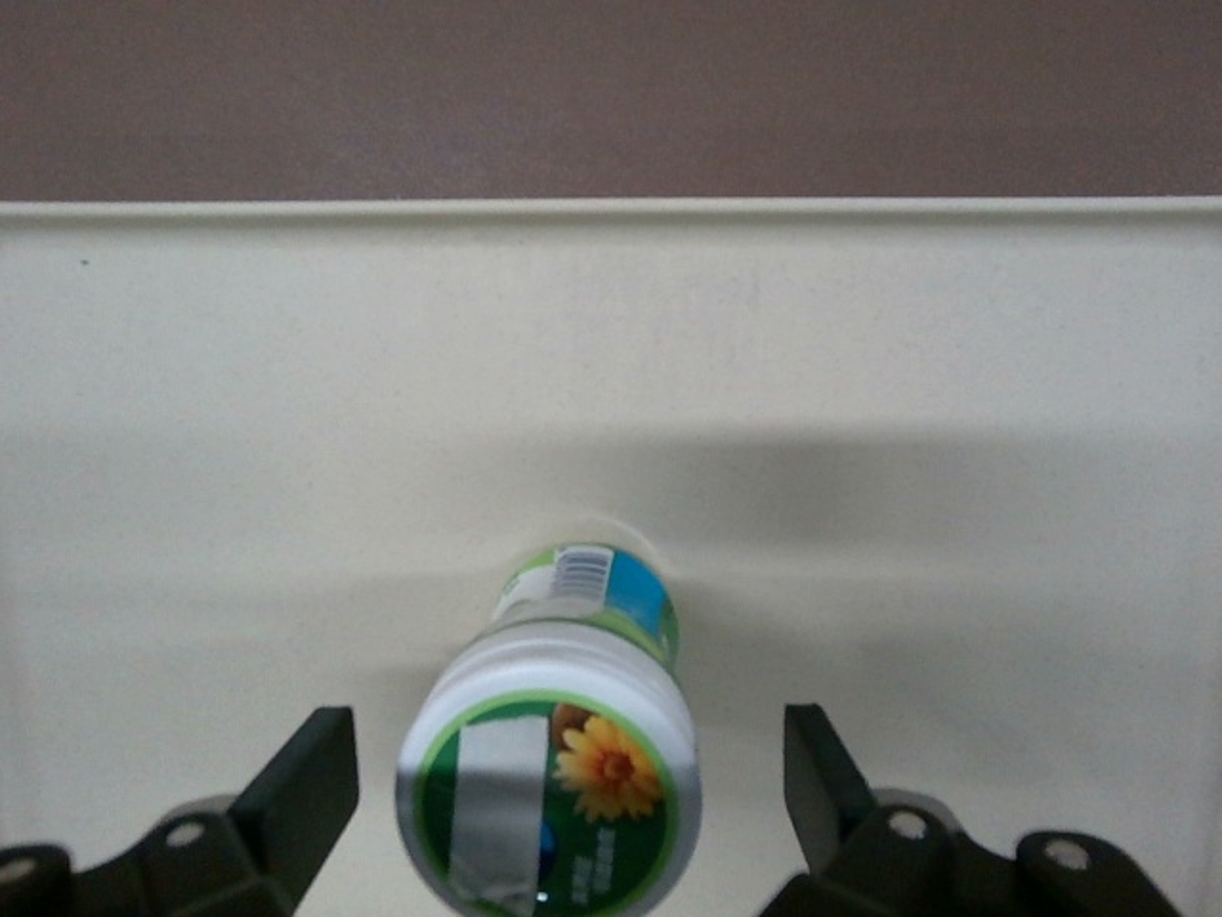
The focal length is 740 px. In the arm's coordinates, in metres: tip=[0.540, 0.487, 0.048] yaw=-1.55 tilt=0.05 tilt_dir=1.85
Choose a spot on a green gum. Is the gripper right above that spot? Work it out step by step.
Green gum: pixel (556, 786)
Spot straight below the gripper: (573, 712)
Offset right in the picture: about 0.000 m
Offset up in the picture: about 0.001 m
Picture right, in the arm's axes = (cos(yaw), sin(yaw)) = (cos(-1.55), sin(-1.55)) = (0.021, -1.000)
Picture up, in the arm's axes = (-sin(yaw), cos(yaw)) = (1.000, 0.021)
Move = offset right * picture right + offset up * picture up = 0.000 * (0.021, -1.000) + 0.001 * (1.000, 0.021) = (0.001, 0.000) m
Target = tip + move = (0.540, 0.487) + (0.001, 0.000) = (0.541, 0.487) m
Distance to move = sqrt(0.001^2 + 0.000^2) = 0.001 m
Lined up (within 0.02 m)? 0.001 < 0.02, so yes
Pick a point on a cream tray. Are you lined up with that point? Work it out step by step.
Cream tray: pixel (287, 384)
Spot straight below the gripper: (573, 712)
Offset right in the picture: about -0.083 m
Offset up in the picture: about 0.068 m
Picture right, in the arm's axes = (cos(yaw), sin(yaw)) = (cos(-1.55), sin(-1.55)) = (0.021, -1.000)
Picture up, in the arm's axes = (-sin(yaw), cos(yaw)) = (1.000, 0.021)
Move = offset right * picture right + offset up * picture up = -0.083 * (0.021, -1.000) + 0.068 * (1.000, 0.021) = (0.066, 0.084) m
Target = tip + move = (0.540, 0.487) + (0.066, 0.084) = (0.606, 0.571) m
Distance to move = sqrt(0.066^2 + 0.084^2) = 0.107 m
Lined up (within 0.02 m)? 0.107 >= 0.02, so no
